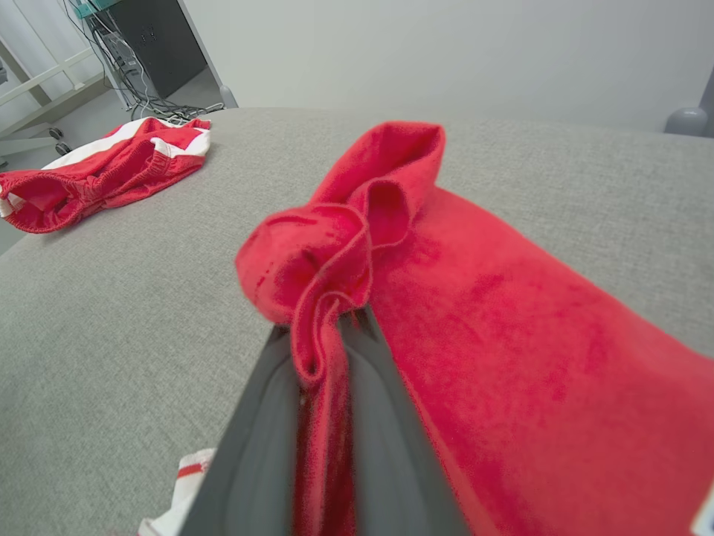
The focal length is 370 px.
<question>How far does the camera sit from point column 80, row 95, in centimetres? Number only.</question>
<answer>233.4</answer>
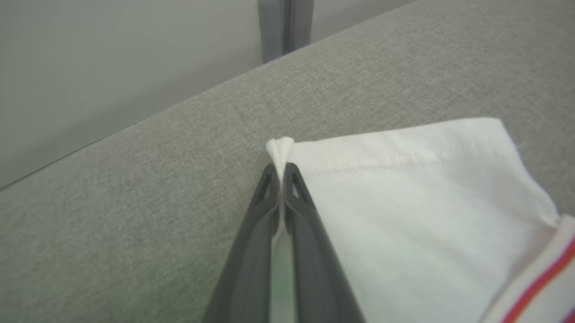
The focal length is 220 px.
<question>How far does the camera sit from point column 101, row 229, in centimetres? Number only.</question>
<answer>9.3</answer>
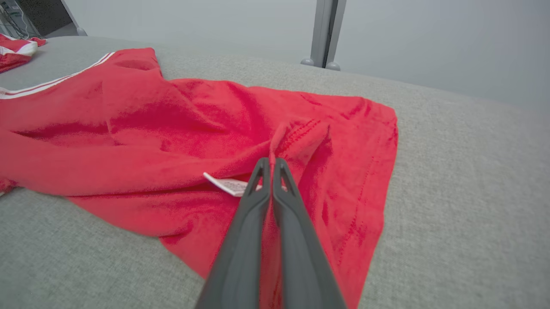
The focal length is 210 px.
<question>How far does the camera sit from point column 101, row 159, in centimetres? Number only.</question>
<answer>15.3</answer>
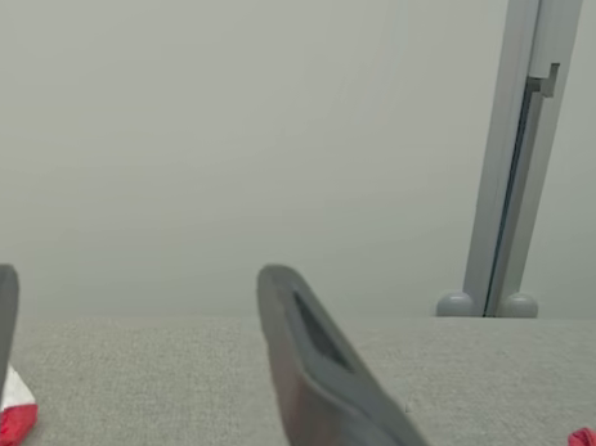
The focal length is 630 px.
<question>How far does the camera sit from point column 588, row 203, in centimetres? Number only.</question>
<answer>77.3</answer>
